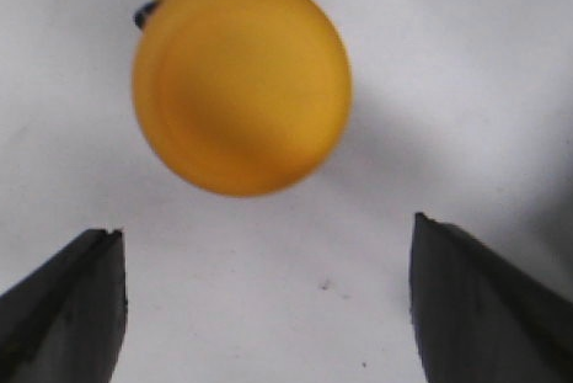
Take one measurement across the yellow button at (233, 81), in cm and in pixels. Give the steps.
Real size ≈ 3.8 cm
Endpoints: (137, 49), (346, 119)
Size in the image = sqrt((346 - 137)^2 + (119 - 49)^2) = 220 px
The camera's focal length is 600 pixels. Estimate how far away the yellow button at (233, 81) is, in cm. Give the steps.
Distance = focal length * real size / size in the image = 600 * 3.8 / 220 = 10.4 cm
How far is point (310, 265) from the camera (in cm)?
19.7
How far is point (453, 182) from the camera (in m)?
0.194
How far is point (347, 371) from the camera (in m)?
0.209
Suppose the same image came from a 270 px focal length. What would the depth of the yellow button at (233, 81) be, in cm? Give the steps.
Distance = focal length * real size / size in the image = 270 * 3.8 / 220 = 4.7 cm
